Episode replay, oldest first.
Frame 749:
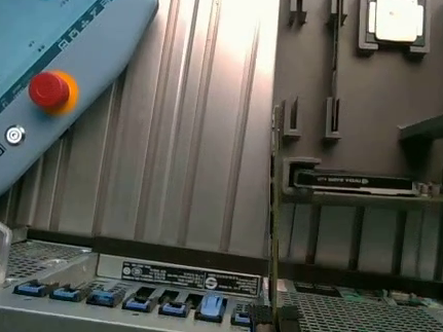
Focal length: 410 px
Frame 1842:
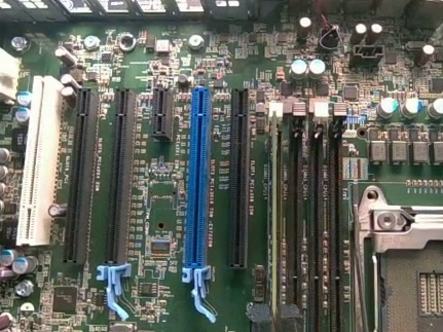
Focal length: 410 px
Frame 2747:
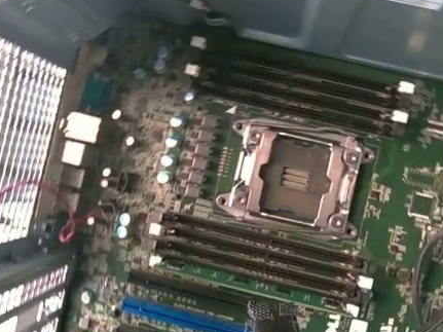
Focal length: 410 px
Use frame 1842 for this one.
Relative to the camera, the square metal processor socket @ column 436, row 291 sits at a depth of 0.188m.
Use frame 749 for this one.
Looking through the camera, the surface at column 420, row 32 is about 0.348m away.
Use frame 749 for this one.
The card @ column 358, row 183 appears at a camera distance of 0.287m.
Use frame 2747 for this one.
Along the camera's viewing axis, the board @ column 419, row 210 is 0.279m out.
